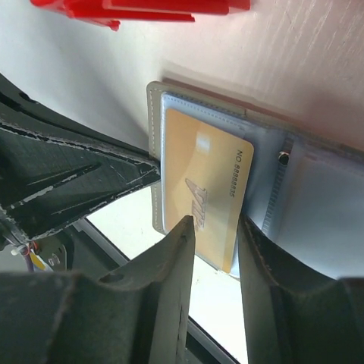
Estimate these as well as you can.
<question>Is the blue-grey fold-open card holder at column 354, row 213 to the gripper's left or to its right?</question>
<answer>right</answer>
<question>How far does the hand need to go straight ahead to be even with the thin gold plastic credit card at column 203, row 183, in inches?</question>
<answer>approximately 0.8 in</answer>
